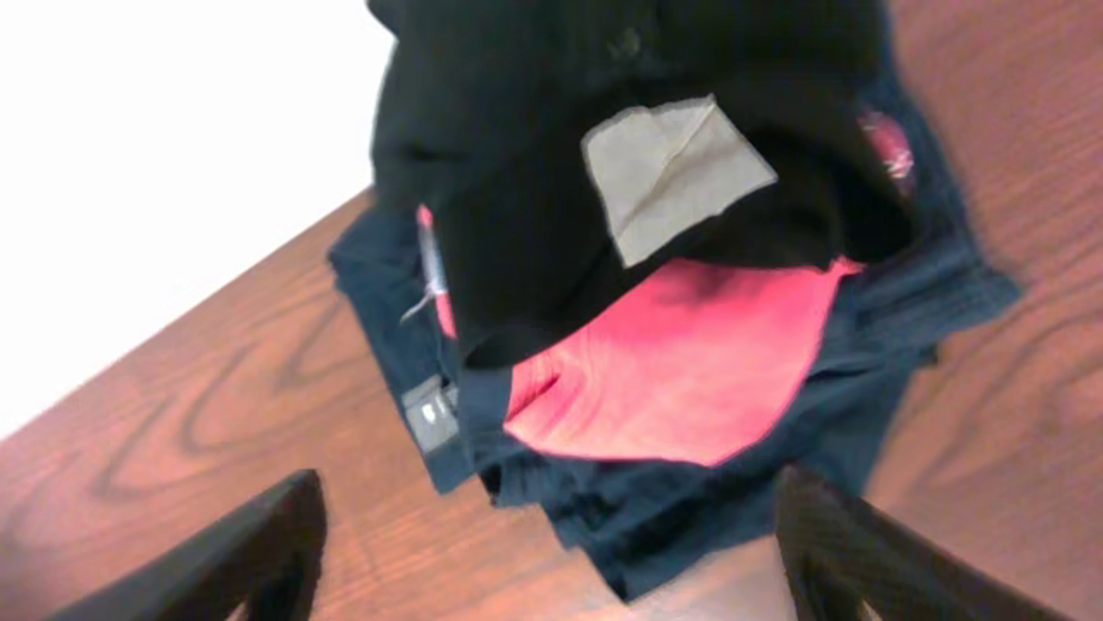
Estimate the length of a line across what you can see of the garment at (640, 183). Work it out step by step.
Physical size ≈ 22.8 cm
Endpoints: (376, 183), (891, 183)
Size in pixels = 891 − 376 = 515 px
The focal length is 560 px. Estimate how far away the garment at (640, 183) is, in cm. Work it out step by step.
Distance from the camera = focal length × physical size / size in pixels = 560 × 22.8 / 515 = 24.8 cm
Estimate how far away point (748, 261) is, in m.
0.208
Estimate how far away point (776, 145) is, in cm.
21.0
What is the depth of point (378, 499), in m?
0.380
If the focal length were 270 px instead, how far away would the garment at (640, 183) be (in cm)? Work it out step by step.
Distance from the camera = focal length × physical size / size in pixels = 270 × 22.8 / 515 = 12.0 cm
